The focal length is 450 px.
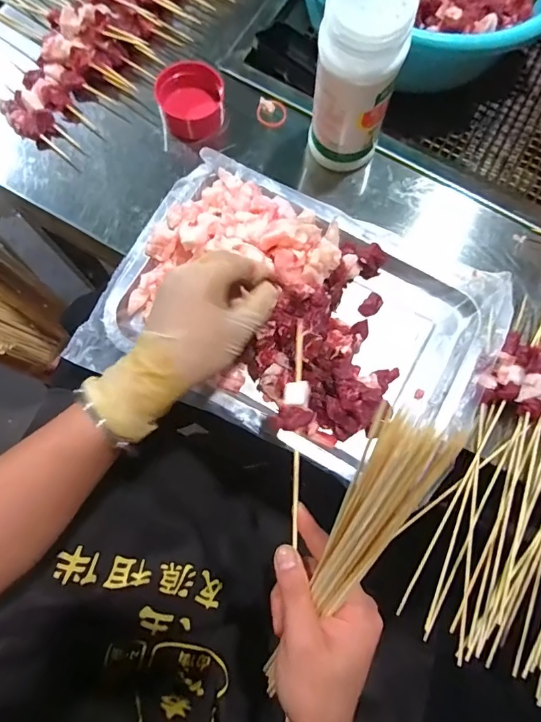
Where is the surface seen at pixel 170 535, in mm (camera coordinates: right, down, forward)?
(-101, 175, 447)

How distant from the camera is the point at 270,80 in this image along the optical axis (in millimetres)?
463

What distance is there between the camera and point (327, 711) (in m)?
0.256

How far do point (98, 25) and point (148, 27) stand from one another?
2.02 inches

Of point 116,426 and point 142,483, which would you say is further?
point 142,483

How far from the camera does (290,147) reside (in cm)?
46.2

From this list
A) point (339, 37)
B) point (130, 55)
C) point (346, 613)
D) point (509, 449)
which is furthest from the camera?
point (130, 55)

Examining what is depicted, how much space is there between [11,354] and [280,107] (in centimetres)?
49.0

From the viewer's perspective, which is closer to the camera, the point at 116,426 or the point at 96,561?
the point at 116,426

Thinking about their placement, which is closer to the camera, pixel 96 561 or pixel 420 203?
pixel 96 561

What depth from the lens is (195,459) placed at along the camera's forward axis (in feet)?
1.730

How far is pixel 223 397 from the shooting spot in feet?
1.223

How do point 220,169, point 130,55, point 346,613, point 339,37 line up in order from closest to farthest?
point 346,613, point 339,37, point 220,169, point 130,55

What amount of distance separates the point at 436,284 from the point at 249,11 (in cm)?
36.2

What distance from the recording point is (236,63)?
461 mm

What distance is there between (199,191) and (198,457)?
0.972 feet

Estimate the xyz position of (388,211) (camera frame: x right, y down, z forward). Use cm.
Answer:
(11.7, -14.9, 44.2)

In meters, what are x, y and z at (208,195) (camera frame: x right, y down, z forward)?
(-0.058, -0.154, 0.414)

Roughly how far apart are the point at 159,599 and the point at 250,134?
45.9 centimetres

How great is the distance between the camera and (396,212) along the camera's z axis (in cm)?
44.2

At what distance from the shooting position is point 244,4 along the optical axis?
48.4 centimetres

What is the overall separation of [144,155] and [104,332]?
0.625 ft

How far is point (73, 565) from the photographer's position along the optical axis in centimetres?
38.1
